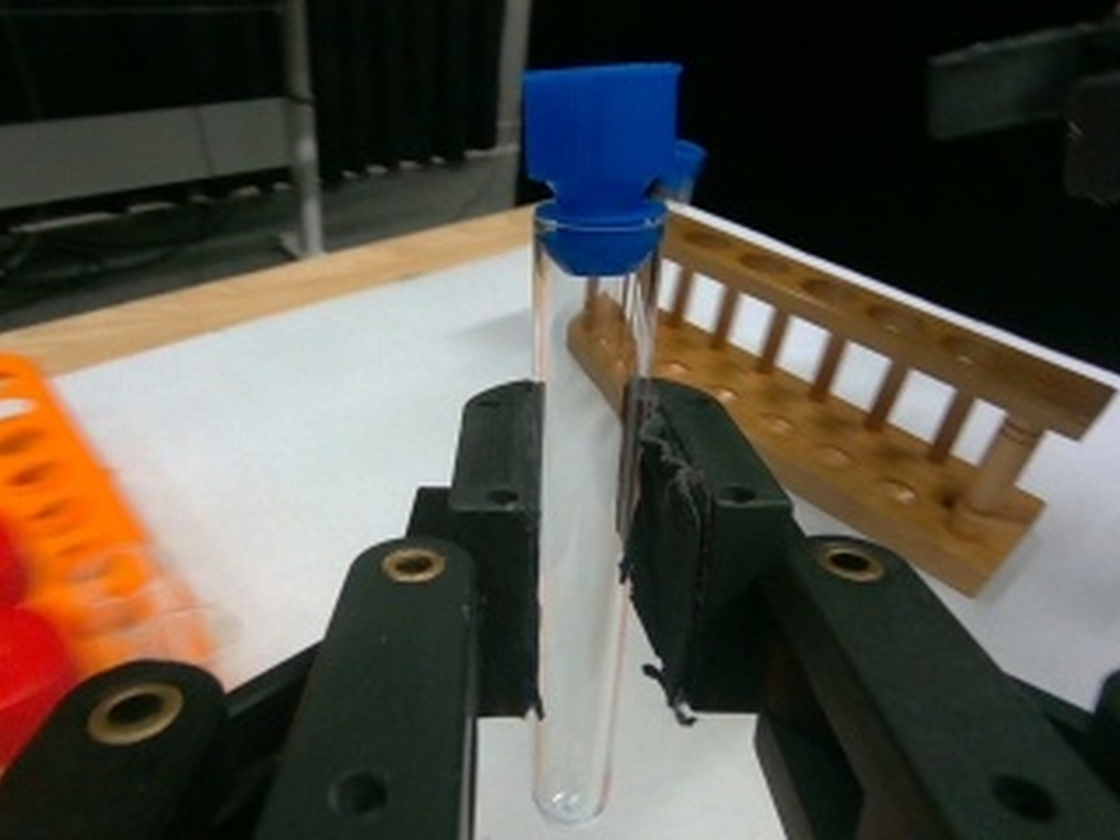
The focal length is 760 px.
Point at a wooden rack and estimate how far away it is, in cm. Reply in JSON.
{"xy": [939, 505], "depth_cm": 31.7}
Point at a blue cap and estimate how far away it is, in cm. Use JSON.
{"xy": [600, 110], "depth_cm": 6.4}
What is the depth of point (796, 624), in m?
0.07
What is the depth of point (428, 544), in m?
0.07
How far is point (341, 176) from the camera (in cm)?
232.2
